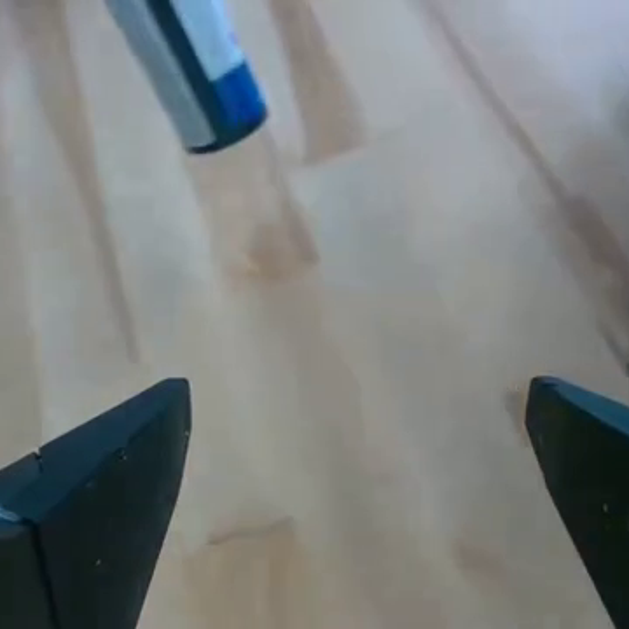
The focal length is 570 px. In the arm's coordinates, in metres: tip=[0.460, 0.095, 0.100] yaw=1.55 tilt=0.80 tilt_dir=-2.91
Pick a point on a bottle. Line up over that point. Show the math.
Bottle: pixel (179, 34)
Spot straight below the gripper: (422, 480)
Offset right in the image ≈ -0.062 m
Offset up in the image ≈ 0.133 m
Image right, in the arm's axes = (cos(yaw), sin(yaw)) = (cos(1.55), sin(1.55)) = (0.021, 1.000)
Image up, in the arm's axes = (-sin(yaw), cos(yaw)) = (-1.000, 0.021)
Move = offset right · image right + offset up · image up = -0.062 · (0.021, 1.000) + 0.133 · (-1.000, 0.021) = (-0.134, -0.059) m
New position = tip + move = (0.460, 0.095) + (-0.134, -0.059) = (0.326, 0.036) m
Distance to move = √((-0.134)² + (-0.059)²) = 0.146 m
Lined up already (within 0.02 m)? 0.146 ≥ 0.02, so no
